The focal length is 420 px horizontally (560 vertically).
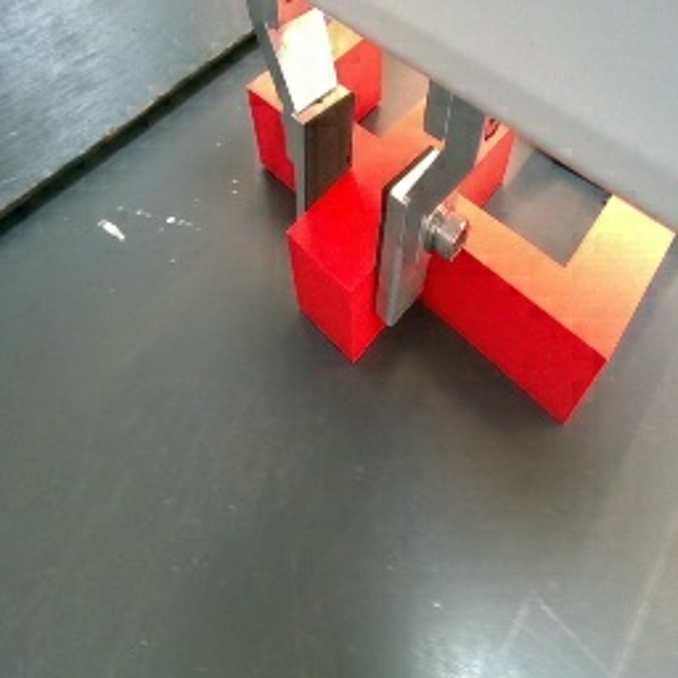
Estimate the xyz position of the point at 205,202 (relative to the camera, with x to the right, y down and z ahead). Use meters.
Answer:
(-0.059, -0.049, 0.194)

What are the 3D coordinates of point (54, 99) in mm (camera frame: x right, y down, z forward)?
(-134, -88, 199)

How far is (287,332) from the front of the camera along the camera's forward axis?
0.158m

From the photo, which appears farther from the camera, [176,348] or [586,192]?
[586,192]

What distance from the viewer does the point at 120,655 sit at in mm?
113

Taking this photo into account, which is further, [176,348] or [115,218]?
[115,218]

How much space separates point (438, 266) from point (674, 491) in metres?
0.088

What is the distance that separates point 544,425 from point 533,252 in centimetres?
4.3

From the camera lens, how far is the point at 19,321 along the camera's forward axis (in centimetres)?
16.9

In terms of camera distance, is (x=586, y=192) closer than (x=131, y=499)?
No

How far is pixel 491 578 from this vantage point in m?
0.116

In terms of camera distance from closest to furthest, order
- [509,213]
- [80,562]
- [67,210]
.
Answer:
[80,562], [509,213], [67,210]

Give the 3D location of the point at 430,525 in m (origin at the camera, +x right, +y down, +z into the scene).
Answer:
(0.030, 0.041, 0.123)

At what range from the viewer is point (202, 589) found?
0.392 ft

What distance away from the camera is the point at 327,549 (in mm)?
122

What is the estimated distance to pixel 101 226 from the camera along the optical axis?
19.2cm

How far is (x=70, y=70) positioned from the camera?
0.202 meters

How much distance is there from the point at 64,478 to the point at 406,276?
0.124m

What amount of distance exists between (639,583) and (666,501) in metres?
0.022

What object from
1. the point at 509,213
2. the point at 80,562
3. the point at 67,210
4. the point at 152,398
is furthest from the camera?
the point at 67,210

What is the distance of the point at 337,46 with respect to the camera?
20.1 centimetres

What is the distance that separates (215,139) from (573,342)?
180mm
